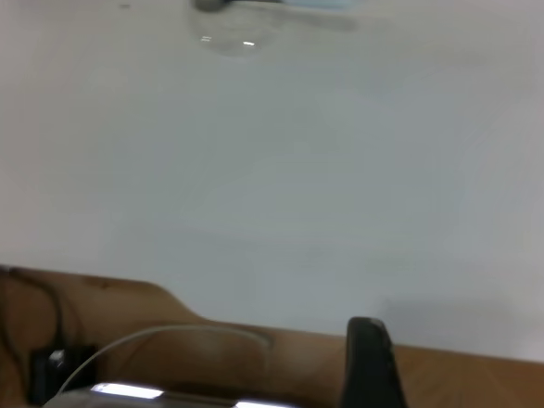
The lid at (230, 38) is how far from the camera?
49.6 cm.
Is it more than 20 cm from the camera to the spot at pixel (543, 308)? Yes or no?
Yes.
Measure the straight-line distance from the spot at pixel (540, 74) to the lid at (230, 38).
25.9 cm.
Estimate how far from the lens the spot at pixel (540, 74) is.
45.7 cm.
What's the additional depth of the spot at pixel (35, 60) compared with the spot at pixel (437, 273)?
7.0 cm.
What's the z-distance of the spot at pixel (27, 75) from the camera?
51.8 cm.
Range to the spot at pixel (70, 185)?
49.8 cm.
